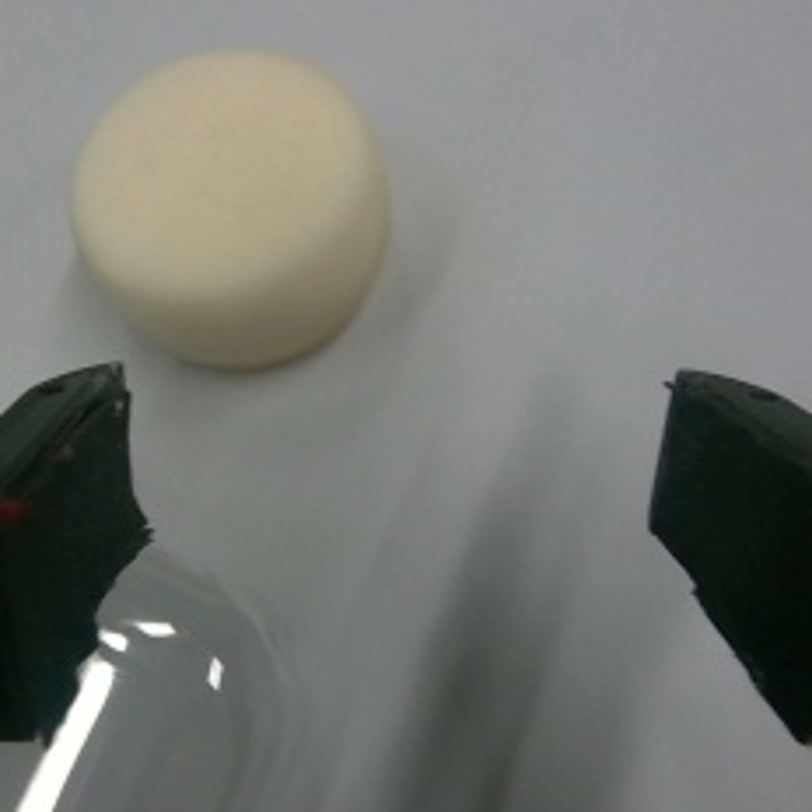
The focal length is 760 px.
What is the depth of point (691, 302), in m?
0.16
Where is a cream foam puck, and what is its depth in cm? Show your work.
Location: (232, 197)
Endpoints: (142, 77), (332, 337)
Span in pixels = √((332 - 142)² + (337 - 77)²) = 322 px
True span ≈ 6.8 cm
Distance = focal length × true span / span in pixels = 760 × 6.8 / 322 = 16.0 cm
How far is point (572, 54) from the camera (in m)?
0.20
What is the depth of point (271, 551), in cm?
15.9
